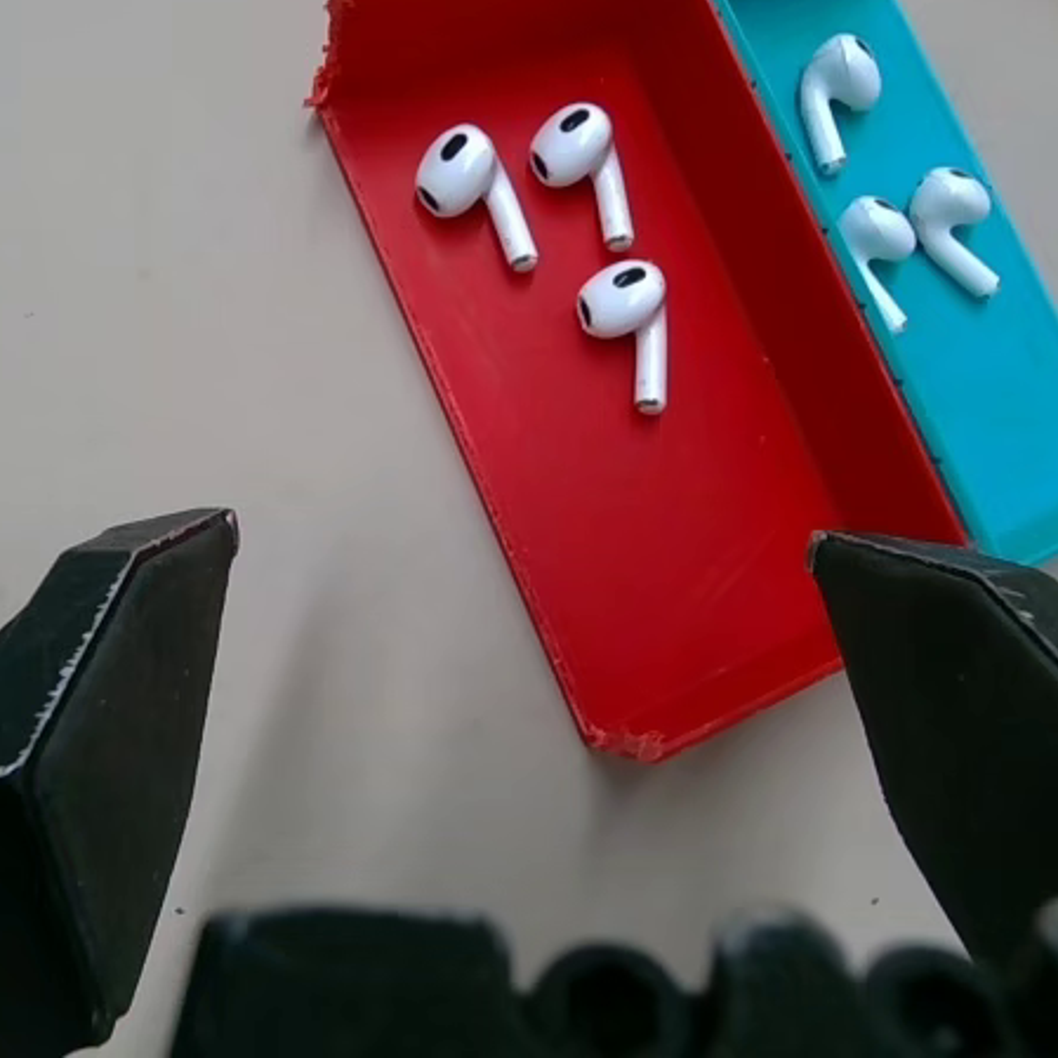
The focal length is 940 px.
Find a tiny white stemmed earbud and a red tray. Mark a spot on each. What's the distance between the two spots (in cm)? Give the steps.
Tiny white stemmed earbud: at (842, 74), depth ≈ 21.1 cm
Red tray: at (653, 533), depth ≈ 18.7 cm
Gap in the image plane ≈ 11.4 cm
Depth gap = 21.1 - 18.7 = 2.4 cm
Straight-line distance = √(gap in the image plane² + depth gap²) = √(11.4² + 2.4²) = 11.6 cm
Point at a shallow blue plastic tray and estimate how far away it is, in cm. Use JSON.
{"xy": [1030, 455], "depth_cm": 20.9}
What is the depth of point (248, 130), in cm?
19.3
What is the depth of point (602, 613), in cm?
18.1
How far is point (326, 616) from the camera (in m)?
0.174
